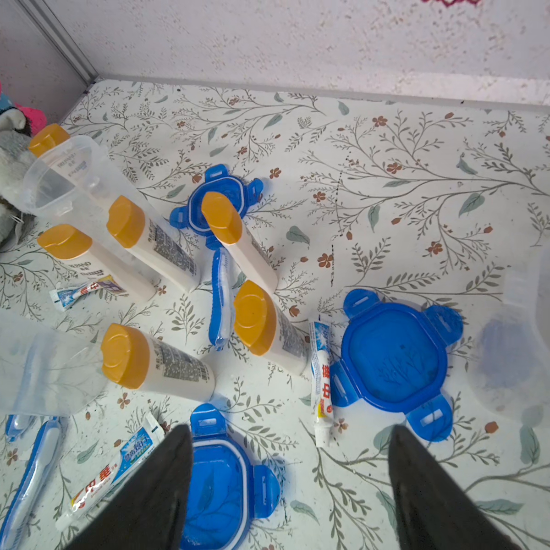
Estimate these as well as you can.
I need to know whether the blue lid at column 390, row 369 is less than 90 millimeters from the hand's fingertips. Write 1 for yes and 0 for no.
0
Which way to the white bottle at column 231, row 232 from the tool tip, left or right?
left
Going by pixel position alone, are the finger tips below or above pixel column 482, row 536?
above
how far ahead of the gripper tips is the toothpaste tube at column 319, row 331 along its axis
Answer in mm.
164 millimeters
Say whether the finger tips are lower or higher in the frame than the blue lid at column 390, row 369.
lower
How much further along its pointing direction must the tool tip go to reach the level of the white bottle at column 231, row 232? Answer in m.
0.156 meters
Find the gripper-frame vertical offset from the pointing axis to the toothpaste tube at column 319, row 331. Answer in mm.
84 millimeters down
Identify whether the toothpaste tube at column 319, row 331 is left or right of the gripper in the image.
right
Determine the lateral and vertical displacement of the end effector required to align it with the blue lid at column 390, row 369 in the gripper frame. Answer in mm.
85 millimeters right, then 103 millimeters down
